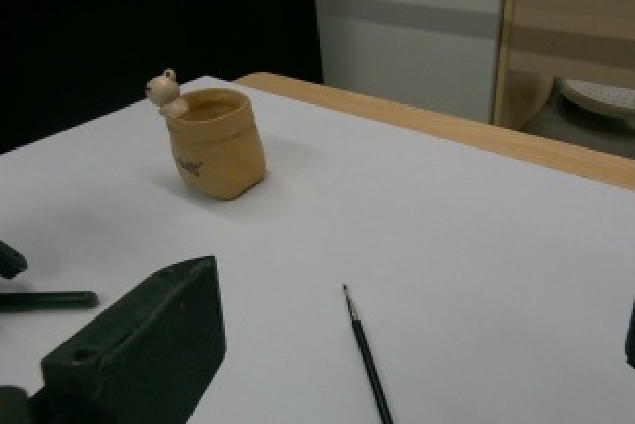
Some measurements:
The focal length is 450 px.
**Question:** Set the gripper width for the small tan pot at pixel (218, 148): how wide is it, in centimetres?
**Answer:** 7.2

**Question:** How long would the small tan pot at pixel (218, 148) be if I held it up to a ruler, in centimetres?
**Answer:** 10.5

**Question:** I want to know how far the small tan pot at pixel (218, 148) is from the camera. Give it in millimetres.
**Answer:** 376

